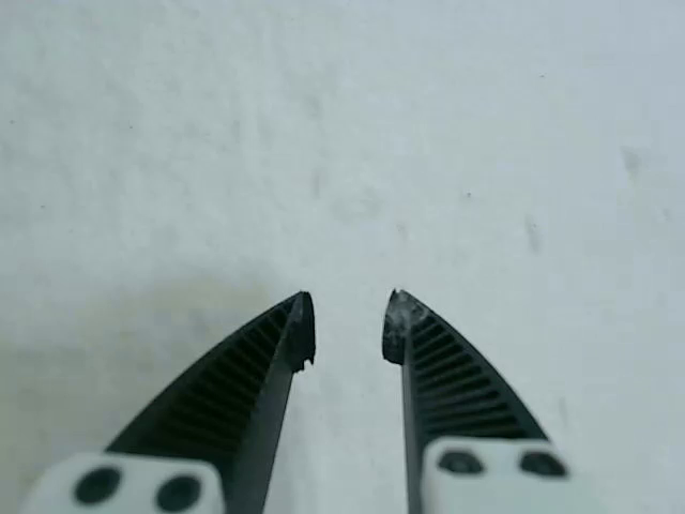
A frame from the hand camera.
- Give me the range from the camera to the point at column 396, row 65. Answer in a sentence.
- The point at column 396, row 65 appears at a camera distance of 8.3 in.
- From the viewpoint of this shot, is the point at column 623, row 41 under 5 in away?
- No.
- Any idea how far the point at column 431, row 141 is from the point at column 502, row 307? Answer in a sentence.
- The estimated distance from the point at column 502, row 307 to the point at column 431, row 141 is 3.0 in.
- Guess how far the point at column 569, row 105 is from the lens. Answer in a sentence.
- The z-distance from the camera to the point at column 569, row 105 is 9.2 in.
